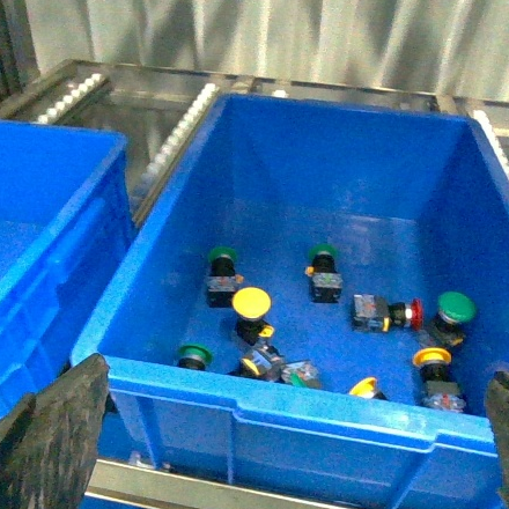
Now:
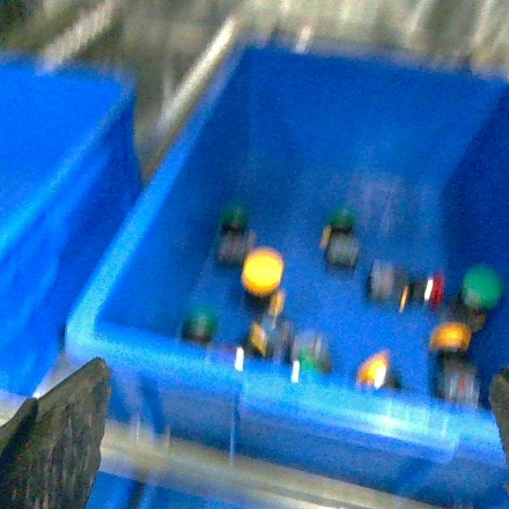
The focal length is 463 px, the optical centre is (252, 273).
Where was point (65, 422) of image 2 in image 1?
on the gripper
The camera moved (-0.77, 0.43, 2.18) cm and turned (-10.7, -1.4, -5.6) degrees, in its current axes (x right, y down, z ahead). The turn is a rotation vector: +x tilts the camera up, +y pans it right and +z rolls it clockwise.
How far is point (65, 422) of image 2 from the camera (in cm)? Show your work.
Match in image 1: it moves with the camera, so can't triangulate
Estimated depth ≈ 8.3 cm
